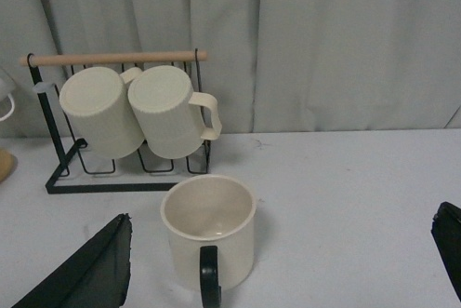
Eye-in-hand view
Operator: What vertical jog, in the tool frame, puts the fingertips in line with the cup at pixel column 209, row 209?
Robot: 21.9 cm down.
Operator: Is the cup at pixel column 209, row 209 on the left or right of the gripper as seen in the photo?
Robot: Left.
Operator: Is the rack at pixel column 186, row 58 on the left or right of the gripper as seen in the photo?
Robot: Left.
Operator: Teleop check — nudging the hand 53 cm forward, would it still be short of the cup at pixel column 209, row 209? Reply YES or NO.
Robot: NO.
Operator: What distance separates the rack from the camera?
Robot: 47.9 cm.
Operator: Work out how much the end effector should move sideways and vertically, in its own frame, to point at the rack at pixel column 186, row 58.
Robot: 7.5 cm left and 8.6 cm down.
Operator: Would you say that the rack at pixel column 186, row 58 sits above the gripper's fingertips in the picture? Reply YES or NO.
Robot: YES.
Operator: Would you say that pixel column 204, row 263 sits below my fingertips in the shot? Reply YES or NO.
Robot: YES.
